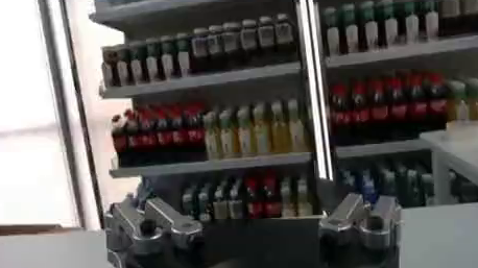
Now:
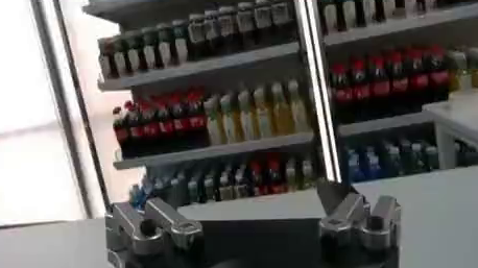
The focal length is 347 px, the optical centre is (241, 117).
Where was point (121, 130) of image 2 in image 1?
[119, 138]
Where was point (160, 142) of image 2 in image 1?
[157, 152]
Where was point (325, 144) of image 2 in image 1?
[321, 164]
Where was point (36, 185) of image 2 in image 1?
[30, 186]
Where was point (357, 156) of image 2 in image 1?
[353, 179]
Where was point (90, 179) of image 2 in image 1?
[85, 185]
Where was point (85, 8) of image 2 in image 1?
[91, 16]
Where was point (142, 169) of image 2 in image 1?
[137, 179]
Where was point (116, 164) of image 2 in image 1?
[112, 172]
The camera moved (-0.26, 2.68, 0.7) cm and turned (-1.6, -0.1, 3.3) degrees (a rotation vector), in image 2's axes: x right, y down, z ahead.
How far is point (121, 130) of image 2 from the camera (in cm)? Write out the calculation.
Same point in image 1: (119, 138)
Lens distortion: small
Without the rotation = (119, 138) rotated by (1.6, 0.1, -3.3) degrees = (121, 135)
Shift in y = 135 - 130 = 5 px, too small to triangulate
Estimated depth ~ 153.8 cm
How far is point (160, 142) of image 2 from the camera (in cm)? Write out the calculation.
Same point in image 1: (157, 152)
Lens distortion: small
Without the rotation = (157, 152) rotated by (1.6, 0.1, -3.3) degrees = (160, 147)
Shift in y = 147 - 142 = 5 px, too small to triangulate
Estimated depth ~ 154.3 cm
